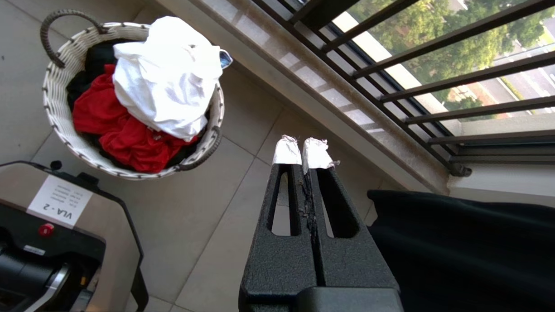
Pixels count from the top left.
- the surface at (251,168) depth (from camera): 114.2 cm
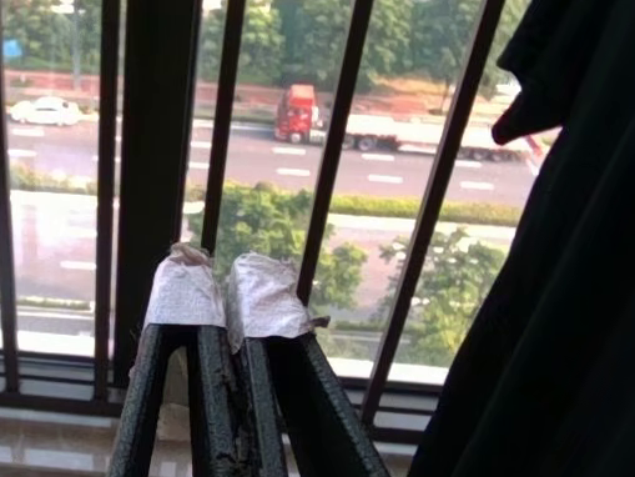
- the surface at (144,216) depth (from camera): 101.8 cm
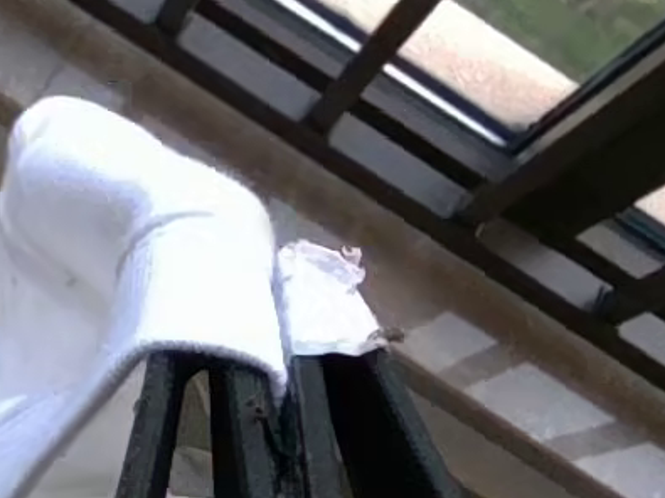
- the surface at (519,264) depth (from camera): 87.3 cm
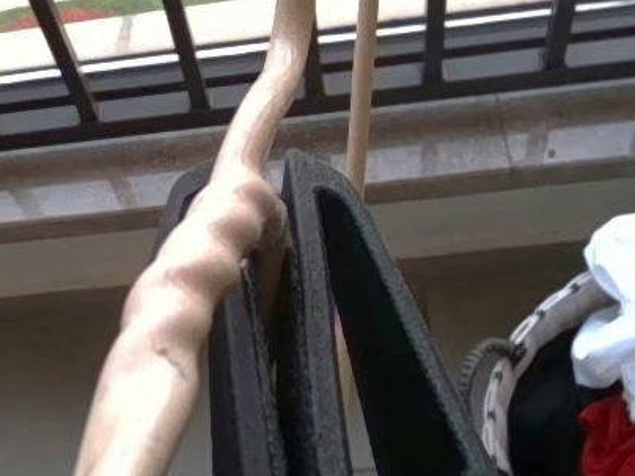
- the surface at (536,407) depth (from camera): 104.7 cm
